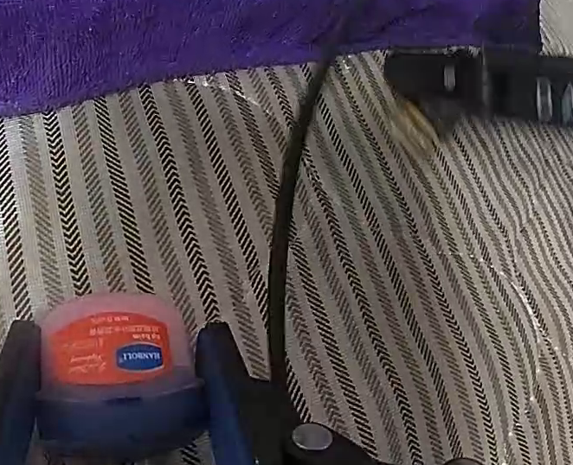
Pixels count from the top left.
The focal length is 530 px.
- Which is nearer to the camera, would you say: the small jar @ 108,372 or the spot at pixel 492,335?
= small jar @ 108,372
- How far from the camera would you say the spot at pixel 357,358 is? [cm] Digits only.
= 15.3
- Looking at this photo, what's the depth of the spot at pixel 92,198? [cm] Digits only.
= 13.9
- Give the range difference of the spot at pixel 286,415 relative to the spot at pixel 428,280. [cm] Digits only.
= -8.6
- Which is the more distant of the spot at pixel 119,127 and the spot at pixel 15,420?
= spot at pixel 119,127
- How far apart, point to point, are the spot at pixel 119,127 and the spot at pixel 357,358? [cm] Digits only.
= 9.9
